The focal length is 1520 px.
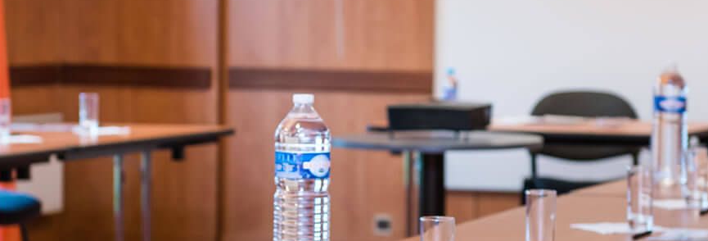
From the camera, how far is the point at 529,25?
732 centimetres

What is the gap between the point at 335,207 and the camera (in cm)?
763

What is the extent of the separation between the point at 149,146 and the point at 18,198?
624mm

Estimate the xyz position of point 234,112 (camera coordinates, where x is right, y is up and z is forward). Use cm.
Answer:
(-62, 4, 781)

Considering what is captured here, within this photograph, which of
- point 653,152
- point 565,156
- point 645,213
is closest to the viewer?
point 645,213

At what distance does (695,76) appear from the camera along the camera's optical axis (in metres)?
7.04

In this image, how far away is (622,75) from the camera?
7161 millimetres

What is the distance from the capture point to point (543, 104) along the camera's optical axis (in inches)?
273

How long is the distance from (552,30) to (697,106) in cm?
78

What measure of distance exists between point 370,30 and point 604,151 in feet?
4.69

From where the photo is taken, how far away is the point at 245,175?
7.83 metres

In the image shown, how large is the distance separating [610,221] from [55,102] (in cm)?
498

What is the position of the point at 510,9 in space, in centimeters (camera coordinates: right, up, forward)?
(75, 53, 733)

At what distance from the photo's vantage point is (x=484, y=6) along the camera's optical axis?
7.37 meters

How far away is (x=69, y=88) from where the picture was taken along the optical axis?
793 cm

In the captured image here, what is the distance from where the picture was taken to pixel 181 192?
25.9ft

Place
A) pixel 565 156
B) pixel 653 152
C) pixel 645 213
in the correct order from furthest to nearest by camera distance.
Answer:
pixel 565 156
pixel 653 152
pixel 645 213

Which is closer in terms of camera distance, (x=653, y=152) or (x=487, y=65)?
(x=653, y=152)

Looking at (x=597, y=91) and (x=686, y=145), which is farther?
(x=597, y=91)

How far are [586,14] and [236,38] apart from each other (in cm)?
180

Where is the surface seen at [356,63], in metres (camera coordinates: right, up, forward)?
(0.01, 0.28, 7.58)

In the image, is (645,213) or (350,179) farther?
(350,179)

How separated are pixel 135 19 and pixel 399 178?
163 cm
